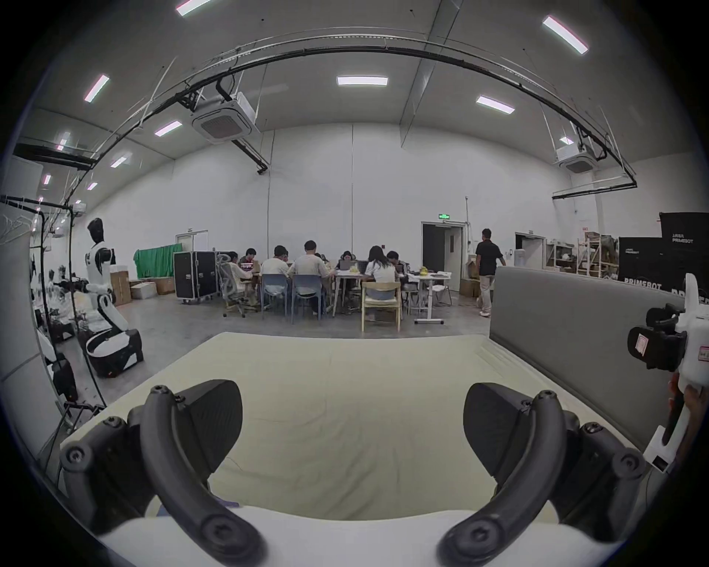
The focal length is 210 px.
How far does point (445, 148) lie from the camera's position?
5586mm

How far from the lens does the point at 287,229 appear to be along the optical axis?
597.2cm

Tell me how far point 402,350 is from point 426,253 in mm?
6196

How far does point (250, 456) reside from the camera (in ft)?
1.381

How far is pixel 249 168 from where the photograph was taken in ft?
18.680

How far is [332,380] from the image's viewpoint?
89.1 centimetres

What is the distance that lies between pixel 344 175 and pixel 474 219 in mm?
4353

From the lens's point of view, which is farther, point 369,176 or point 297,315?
point 369,176

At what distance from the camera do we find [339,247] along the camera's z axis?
6033 millimetres

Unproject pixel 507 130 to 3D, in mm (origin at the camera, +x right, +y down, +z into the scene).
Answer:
(5151, -5199, 4526)

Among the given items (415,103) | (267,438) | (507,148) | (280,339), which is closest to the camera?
(267,438)

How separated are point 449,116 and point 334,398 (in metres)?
7.464

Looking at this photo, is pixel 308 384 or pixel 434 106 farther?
pixel 434 106

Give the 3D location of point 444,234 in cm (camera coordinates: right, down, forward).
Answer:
(312.0, -173.4, 679.2)

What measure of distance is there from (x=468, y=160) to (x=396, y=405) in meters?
7.708

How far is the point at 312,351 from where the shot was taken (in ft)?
3.906

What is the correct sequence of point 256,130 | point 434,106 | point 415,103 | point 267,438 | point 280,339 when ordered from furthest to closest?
point 434,106 > point 415,103 > point 256,130 > point 280,339 > point 267,438

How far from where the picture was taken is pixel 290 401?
71.4cm

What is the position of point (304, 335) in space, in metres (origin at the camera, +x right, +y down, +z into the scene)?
(-0.683, 0.698, 2.780)

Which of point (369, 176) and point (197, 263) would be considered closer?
point (197, 263)

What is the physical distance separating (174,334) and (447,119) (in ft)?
28.049

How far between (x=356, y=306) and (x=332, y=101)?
562.5 centimetres

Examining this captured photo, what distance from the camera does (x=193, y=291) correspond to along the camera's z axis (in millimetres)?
4084
